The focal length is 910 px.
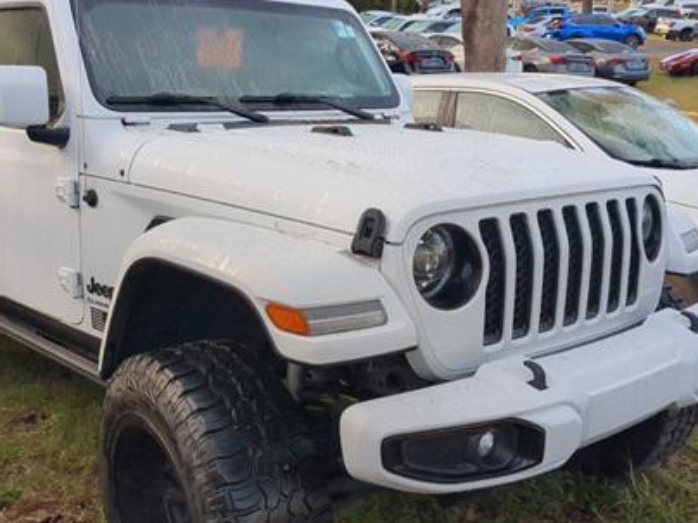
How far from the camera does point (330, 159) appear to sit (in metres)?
2.80

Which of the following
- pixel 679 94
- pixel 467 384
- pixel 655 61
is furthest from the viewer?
pixel 655 61

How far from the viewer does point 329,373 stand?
260 cm

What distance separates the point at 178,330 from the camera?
311 centimetres

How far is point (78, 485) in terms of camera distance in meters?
3.62

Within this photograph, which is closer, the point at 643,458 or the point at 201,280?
the point at 201,280

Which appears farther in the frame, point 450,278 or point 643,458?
point 643,458

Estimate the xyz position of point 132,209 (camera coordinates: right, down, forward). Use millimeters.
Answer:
(-740, -177, 3082)

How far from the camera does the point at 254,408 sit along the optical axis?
7.81 feet

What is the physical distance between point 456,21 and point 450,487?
29337 mm

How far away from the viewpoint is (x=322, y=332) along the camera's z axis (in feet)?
7.27

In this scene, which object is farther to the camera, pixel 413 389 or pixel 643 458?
pixel 643 458

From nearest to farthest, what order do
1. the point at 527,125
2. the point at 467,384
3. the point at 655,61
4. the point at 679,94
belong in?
the point at 467,384 → the point at 527,125 → the point at 679,94 → the point at 655,61

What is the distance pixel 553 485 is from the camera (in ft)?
12.3

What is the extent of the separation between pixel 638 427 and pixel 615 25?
131 feet

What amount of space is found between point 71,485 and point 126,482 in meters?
0.97

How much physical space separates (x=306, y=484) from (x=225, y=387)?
34cm

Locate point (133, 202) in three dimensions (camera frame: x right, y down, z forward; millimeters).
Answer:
(-731, -200, 3070)

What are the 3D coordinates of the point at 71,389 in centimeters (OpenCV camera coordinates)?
(-142, 65, 455)

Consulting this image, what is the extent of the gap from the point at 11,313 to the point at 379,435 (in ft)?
7.61

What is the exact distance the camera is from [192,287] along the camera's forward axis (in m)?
2.95

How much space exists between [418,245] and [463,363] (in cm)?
34

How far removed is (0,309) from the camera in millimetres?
3956
